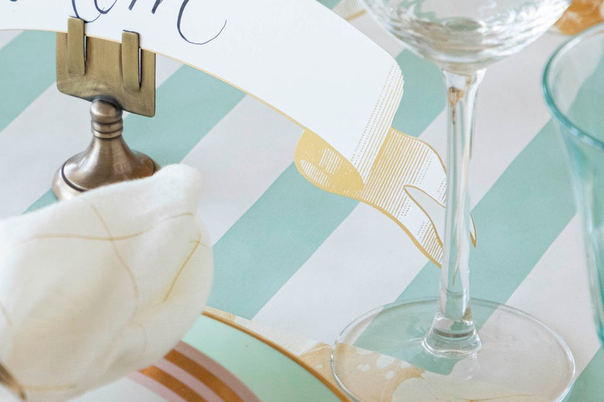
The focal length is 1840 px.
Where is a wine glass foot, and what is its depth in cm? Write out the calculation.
Pixel: (453, 382)
Opposite edges: (332, 363), (573, 377)
Size in pixels = sqrt((573 - 332)^2 + (377 - 363)^2) = 241 px
Real size ≈ 7.2 cm
Distance = focal length * real size / size in pixels = 1840 * 7.2 / 241 = 55.0 cm
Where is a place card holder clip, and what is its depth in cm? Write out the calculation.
Pixel: (109, 102)
Opposite edges: (104, 39), (104, 184)
Size in pixels = 184 - 39 = 145 px
Real size ≈ 4.7 cm
Distance = focal length * real size / size in pixels = 1840 * 4.7 / 145 = 59.6 cm
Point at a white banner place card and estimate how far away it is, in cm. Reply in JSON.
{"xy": [166, 20], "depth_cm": 56.4}
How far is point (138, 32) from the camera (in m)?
0.57
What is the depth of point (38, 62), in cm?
70.2
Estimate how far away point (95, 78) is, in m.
0.59
